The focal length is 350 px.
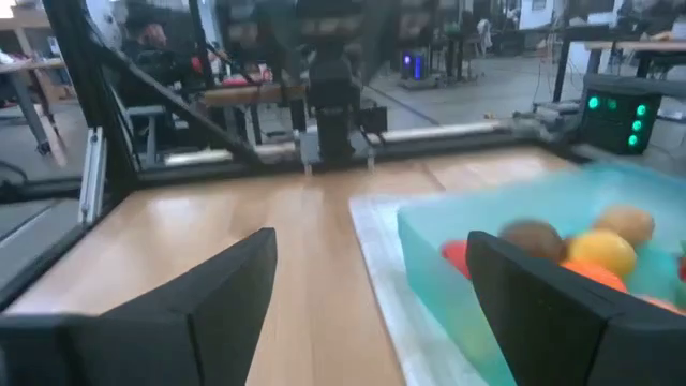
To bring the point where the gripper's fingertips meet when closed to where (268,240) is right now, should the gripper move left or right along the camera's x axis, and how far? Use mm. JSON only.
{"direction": "left", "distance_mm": 31}

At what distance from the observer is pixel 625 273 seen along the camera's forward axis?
0.267 m

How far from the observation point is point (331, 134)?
0.589 metres

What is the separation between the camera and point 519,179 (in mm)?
502

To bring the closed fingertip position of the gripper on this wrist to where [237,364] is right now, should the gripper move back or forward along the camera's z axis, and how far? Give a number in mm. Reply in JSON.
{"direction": "back", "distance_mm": 32}

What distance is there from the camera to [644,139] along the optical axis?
267.7cm

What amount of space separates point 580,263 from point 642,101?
10.334 feet

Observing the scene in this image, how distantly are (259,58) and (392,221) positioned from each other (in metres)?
0.225

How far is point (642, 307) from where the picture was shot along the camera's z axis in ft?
0.200

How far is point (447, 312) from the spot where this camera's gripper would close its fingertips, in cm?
16.7

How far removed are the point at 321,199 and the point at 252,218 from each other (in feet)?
0.320

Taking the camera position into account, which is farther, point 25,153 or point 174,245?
point 25,153

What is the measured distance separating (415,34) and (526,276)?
27.5 centimetres

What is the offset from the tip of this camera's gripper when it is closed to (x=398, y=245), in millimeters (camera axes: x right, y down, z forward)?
(47, 39, 248)

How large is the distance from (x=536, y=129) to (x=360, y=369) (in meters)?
0.597

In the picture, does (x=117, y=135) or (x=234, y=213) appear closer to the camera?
(x=234, y=213)

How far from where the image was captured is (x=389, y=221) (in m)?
0.405

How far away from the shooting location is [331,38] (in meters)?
0.305

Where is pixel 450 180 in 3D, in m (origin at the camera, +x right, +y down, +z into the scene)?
(0.162, -0.013, 0.518)

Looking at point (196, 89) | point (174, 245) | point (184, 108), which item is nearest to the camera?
point (174, 245)

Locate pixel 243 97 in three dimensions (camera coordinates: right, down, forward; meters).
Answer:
(-0.490, -0.460, 1.718)

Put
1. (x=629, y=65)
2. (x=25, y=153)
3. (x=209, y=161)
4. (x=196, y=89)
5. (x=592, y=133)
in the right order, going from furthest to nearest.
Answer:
(x=25, y=153) → (x=629, y=65) → (x=592, y=133) → (x=196, y=89) → (x=209, y=161)

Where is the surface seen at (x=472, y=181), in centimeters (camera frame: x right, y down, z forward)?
(19.1, -1.1, 50.8)

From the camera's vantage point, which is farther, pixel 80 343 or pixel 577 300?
pixel 577 300

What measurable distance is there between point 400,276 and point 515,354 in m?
0.229

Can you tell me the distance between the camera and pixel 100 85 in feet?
1.670

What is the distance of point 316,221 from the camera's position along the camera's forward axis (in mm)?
434
